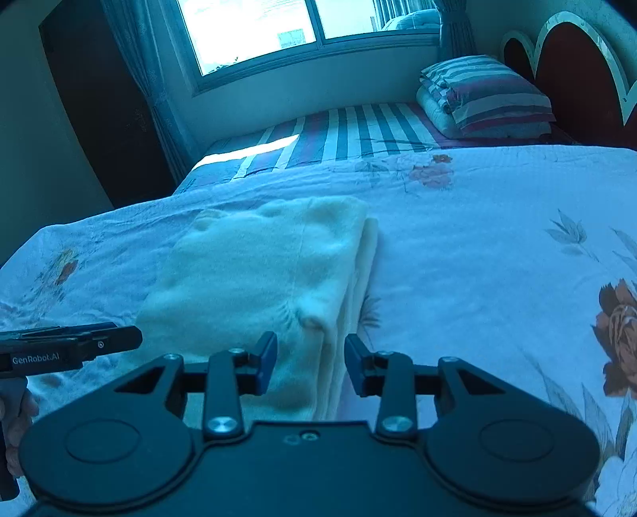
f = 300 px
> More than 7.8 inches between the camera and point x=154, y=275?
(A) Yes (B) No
A
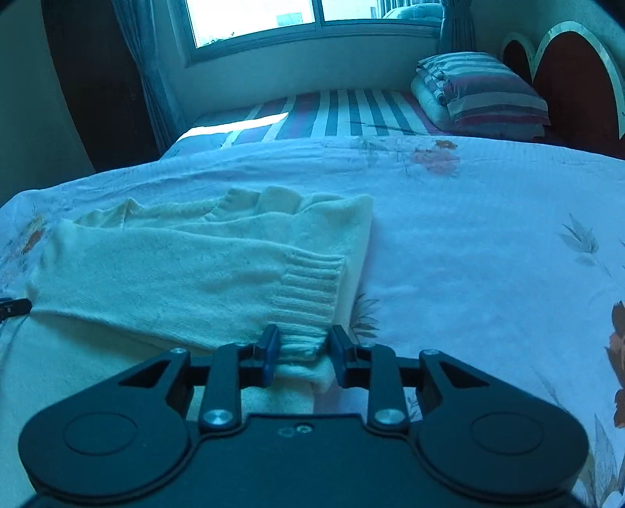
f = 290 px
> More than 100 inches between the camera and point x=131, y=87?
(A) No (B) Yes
A
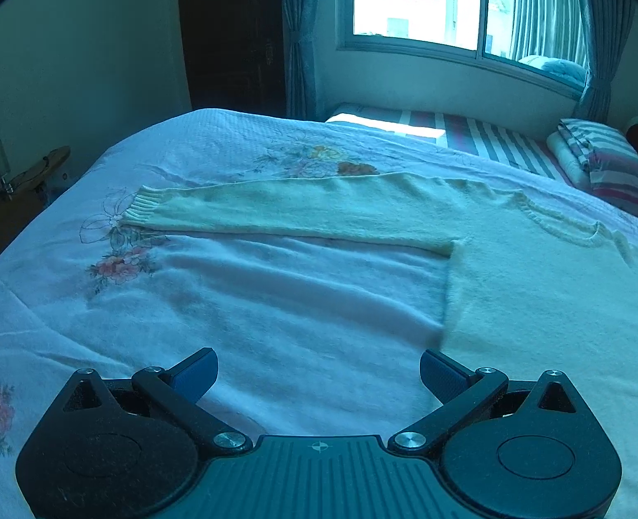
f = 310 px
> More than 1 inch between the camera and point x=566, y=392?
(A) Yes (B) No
A
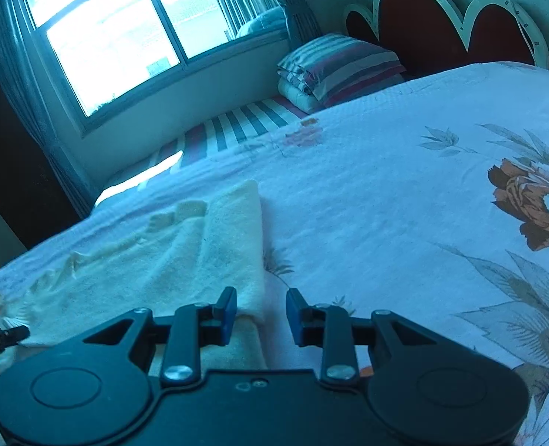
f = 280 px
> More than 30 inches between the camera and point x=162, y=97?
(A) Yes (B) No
A
